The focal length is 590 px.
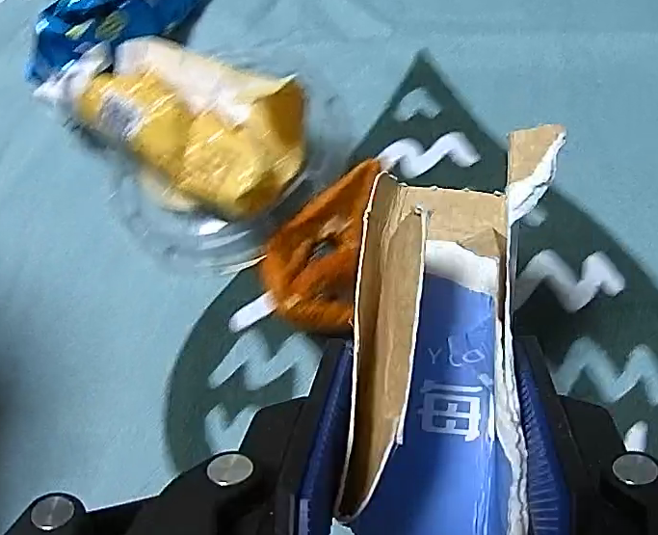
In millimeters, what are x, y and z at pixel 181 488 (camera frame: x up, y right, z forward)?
(-30, -21, 76)

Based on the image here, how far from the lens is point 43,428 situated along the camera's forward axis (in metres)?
0.17

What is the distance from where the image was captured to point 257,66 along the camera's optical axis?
218 millimetres

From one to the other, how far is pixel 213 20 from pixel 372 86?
8.5cm

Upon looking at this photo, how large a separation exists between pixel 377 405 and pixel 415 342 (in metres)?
0.01

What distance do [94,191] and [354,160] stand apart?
98mm

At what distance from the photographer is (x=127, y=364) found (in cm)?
17.7

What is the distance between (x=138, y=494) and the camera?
6.24 inches

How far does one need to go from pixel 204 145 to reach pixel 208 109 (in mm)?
12

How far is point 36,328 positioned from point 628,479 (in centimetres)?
18.7

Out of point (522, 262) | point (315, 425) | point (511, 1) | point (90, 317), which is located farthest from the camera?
point (511, 1)

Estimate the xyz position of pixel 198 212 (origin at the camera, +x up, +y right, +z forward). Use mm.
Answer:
(17, -43, 191)

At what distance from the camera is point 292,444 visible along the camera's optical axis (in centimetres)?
8.5

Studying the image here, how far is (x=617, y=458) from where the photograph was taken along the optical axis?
0.242 feet

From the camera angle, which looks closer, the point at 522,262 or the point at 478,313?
the point at 478,313

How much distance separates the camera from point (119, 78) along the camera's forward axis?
0.592 feet

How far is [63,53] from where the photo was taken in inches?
7.87

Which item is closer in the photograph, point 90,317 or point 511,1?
point 90,317

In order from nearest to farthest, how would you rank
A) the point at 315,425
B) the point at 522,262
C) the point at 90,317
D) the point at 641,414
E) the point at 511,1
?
the point at 315,425 < the point at 641,414 < the point at 522,262 < the point at 90,317 < the point at 511,1

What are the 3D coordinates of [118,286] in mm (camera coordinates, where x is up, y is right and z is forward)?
(-7, -71, 189)

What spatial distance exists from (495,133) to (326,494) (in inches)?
5.39

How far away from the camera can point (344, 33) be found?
218 millimetres

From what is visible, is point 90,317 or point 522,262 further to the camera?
point 90,317
